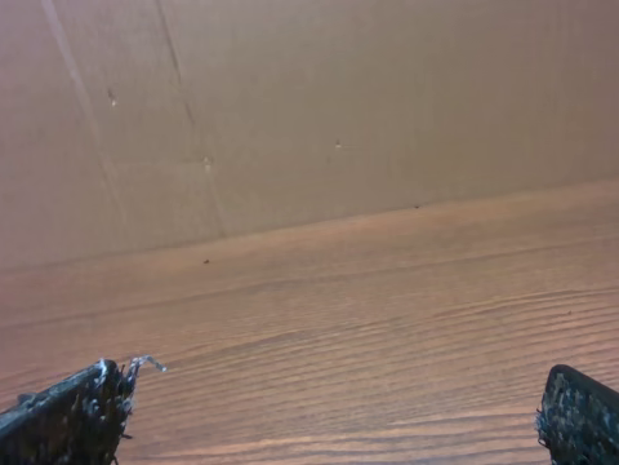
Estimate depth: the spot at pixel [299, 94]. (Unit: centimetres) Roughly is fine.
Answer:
57 cm.
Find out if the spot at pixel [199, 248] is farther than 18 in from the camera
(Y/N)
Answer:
Y.
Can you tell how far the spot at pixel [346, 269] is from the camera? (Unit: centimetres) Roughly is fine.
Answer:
50 cm.
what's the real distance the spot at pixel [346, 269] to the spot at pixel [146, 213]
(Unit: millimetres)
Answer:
335 mm.
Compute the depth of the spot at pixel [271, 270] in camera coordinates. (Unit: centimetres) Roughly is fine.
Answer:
53 cm.
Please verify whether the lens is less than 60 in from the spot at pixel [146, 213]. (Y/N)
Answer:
Y.
